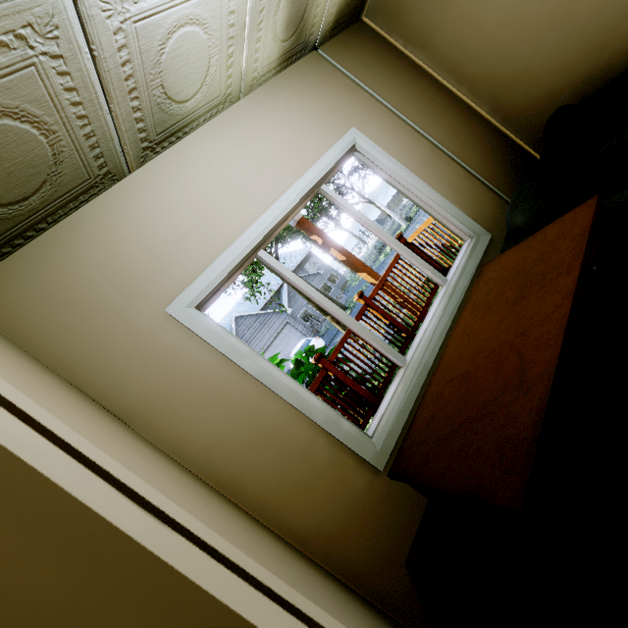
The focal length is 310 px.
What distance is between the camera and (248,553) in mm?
839

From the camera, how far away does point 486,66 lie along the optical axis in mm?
2855

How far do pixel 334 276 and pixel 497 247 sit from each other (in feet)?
119

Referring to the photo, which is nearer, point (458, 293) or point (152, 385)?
point (152, 385)

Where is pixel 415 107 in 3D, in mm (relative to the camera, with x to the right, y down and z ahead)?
(910, -1851, 2814)

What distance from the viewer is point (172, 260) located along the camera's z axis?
1708 millimetres

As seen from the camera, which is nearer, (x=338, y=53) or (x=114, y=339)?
(x=114, y=339)

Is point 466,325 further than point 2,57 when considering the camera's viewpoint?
Yes

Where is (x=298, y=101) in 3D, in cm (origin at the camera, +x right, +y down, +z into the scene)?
(-12, -163, 241)

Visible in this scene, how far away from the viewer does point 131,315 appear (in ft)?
5.11

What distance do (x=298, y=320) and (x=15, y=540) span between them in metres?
31.7

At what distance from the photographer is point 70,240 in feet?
5.22

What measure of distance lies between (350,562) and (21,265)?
82.5 inches

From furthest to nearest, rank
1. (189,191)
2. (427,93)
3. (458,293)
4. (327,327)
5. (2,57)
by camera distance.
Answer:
(327,327) → (427,93) → (458,293) → (189,191) → (2,57)

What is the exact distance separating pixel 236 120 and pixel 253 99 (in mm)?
261

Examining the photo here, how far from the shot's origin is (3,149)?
46.6 inches

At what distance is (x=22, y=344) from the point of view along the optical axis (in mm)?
1387

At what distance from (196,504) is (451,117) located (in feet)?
11.6

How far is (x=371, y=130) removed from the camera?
8.33 feet

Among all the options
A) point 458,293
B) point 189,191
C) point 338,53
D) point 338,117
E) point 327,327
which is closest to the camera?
point 189,191

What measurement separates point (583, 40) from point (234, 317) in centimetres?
2398

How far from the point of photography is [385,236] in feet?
7.40

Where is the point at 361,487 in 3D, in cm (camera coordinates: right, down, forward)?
(24, 88, 160)
